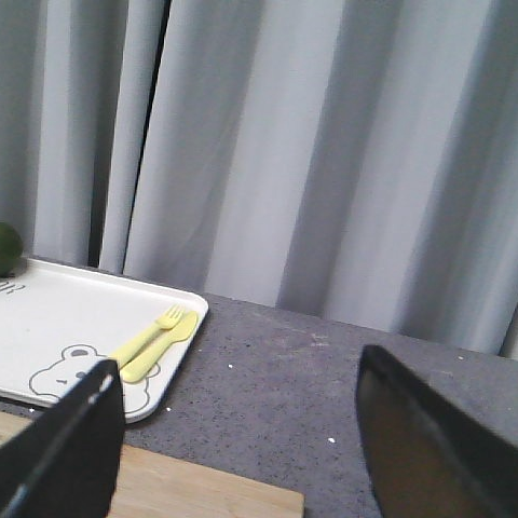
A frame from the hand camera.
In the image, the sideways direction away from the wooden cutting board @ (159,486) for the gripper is right.
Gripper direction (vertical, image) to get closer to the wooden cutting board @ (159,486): down.
